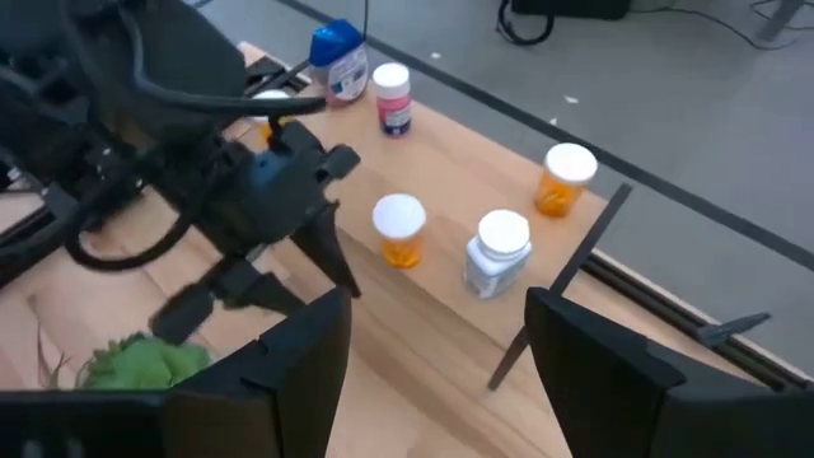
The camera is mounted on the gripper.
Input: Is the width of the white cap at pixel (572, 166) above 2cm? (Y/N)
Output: Y
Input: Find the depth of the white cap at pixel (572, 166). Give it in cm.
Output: about 37.5cm
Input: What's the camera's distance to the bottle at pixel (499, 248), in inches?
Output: about 12.4in
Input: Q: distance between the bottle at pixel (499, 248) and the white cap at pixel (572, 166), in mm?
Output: about 123mm
